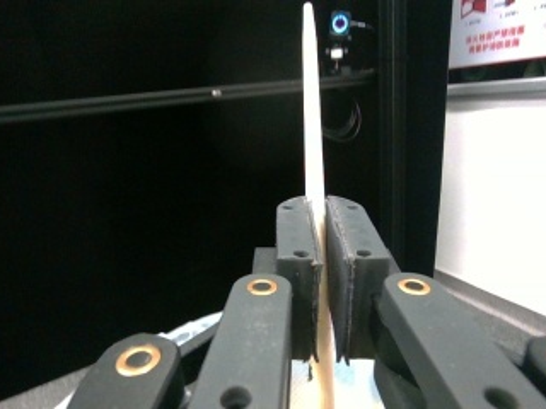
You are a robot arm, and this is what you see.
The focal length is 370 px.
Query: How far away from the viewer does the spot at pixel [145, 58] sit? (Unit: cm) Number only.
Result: 110.0
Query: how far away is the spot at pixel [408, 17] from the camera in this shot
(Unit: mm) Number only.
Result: 1333
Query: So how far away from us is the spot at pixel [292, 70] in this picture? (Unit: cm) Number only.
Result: 133.9
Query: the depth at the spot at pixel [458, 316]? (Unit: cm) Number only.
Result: 6.0
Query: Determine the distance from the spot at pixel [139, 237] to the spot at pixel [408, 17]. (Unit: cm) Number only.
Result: 122.6
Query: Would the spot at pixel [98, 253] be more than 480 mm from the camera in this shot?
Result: yes
